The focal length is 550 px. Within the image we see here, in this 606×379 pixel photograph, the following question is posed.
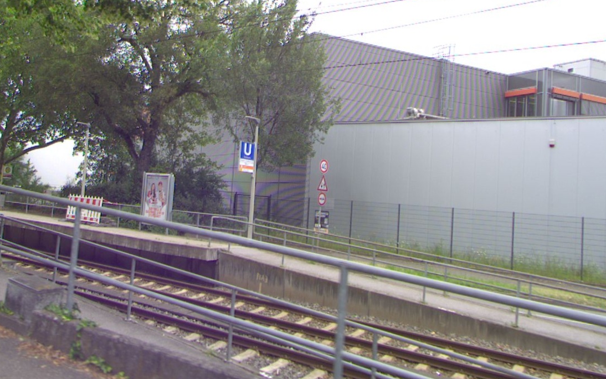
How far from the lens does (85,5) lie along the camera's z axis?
7.37 m

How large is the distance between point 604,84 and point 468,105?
35.3 feet

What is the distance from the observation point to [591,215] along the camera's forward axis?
26.6 metres

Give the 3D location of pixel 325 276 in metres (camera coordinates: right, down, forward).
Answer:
(0.55, 2.20, 14.70)

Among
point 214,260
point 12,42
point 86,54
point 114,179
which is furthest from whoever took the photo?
point 114,179

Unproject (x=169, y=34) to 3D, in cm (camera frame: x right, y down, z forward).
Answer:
(-715, -798, 2833)

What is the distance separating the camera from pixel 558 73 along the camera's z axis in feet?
134

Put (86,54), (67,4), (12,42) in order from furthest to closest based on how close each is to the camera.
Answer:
1. (12,42)
2. (86,54)
3. (67,4)

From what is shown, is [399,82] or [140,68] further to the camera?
[399,82]

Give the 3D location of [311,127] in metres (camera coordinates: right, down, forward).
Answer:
(0.34, -2.82, 25.86)

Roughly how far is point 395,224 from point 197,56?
1387 cm

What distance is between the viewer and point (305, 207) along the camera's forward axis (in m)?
33.8

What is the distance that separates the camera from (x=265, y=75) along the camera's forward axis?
2326 centimetres

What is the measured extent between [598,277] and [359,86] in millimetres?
17447

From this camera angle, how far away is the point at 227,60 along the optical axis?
96.0 feet

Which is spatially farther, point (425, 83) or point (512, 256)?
point (425, 83)

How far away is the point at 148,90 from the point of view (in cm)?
3004

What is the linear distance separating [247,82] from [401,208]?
37.4 ft

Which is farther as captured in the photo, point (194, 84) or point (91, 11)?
point (194, 84)

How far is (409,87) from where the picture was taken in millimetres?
37988

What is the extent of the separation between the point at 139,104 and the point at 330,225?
42.7 ft

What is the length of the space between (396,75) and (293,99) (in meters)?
15.5

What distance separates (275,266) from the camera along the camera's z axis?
14999mm
